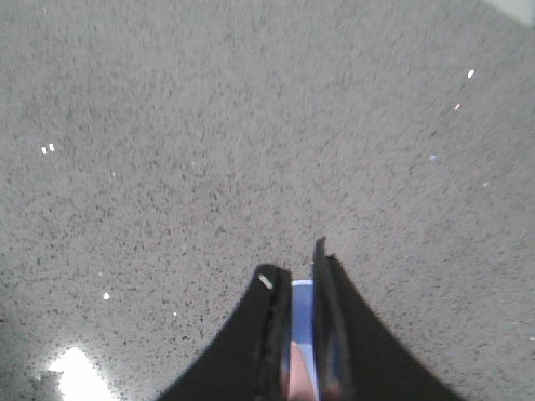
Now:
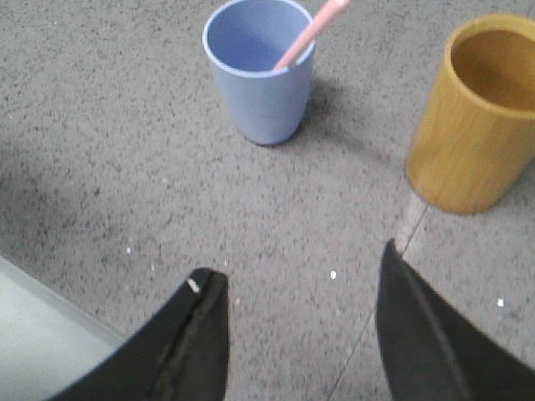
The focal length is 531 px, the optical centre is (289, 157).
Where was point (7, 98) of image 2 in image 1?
[38, 261]
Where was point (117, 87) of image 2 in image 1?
[153, 278]
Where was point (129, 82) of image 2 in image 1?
[167, 275]
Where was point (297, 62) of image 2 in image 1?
out of view
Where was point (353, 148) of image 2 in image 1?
out of view
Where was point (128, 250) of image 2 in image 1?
out of view
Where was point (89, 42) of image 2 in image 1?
[140, 208]
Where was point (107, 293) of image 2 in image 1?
out of view
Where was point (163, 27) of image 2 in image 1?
[223, 209]
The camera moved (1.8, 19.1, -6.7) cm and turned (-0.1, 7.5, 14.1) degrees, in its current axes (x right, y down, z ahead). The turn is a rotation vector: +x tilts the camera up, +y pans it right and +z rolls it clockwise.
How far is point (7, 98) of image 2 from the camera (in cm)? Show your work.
Match in image 1: (38, 261)
Lens distortion: small
Corrected for the turn = (38, 261) rotated by (0.1, -7.5, -14.1) degrees = (-16, 338)
Parallax in y = 338 - 98 = 240 px
Pixels from centre = 338 - 157 = 181 px
Depth = (focal length * move down - pixels from centre * move ahead) / parallax = (531 * 19.1 - 181 * (-6.7)) / 240 = (10142.1 - (-1212.7)) / 240 = 11354.8 / 240 = 47.3 cm
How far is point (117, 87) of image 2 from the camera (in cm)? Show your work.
Match in image 1: (153, 278)
Lens distortion: small
Corrected for the turn = (153, 278) rotated by (0.1, -7.5, -14.1) degrees = (112, 321)
Parallax in y = 321 - 87 = 234 px
Pixels from centre = 321 - 157 = 164 px
Depth = (focal length * move down - pixels from centre * move ahead) / parallax = (531 * 19.1 - 164 * (-6.7)) / 234 = (10142.1 - (-1098.8)) / 234 = 11240.9 / 234 = 48.0 cm
